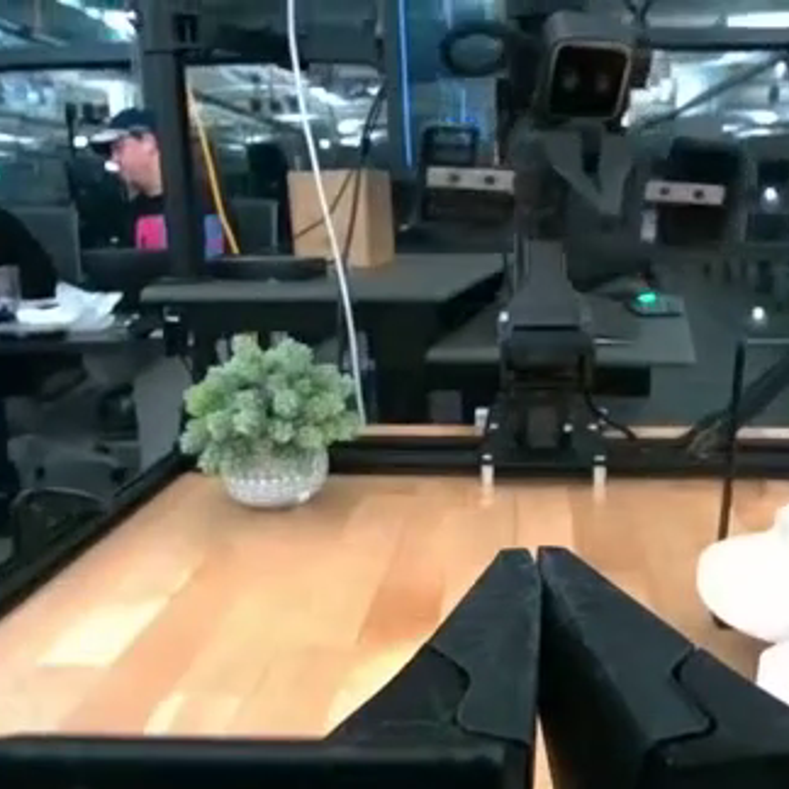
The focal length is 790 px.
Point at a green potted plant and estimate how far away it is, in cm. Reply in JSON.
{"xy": [269, 405], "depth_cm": 64.4}
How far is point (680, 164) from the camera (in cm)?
45.7
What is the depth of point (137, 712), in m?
0.425
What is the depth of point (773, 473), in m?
0.756
